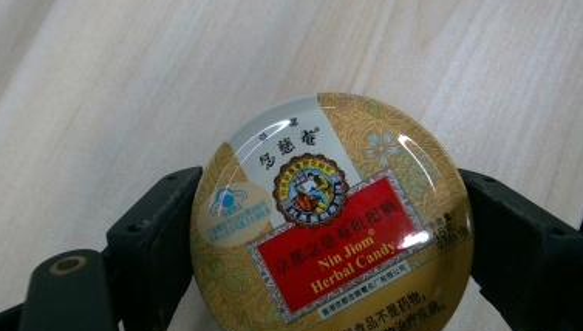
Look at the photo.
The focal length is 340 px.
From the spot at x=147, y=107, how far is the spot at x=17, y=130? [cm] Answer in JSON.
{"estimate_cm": 4.3}
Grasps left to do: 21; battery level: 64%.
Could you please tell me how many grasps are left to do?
21 grasps
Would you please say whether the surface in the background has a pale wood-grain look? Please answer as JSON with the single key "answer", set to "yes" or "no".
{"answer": "yes"}
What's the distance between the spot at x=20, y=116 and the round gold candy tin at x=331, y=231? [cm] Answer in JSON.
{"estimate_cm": 10.8}
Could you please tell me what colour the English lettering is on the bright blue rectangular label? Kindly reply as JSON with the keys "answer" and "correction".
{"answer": "yellow", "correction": "The rectangular label is red, not bright blue."}
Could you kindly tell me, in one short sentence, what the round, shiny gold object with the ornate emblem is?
It is a tin of Nin Jiom herbal candy.
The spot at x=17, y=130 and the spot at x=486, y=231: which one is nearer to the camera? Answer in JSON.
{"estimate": "spot at x=486, y=231"}
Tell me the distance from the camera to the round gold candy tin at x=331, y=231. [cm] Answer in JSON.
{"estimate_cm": 8.3}
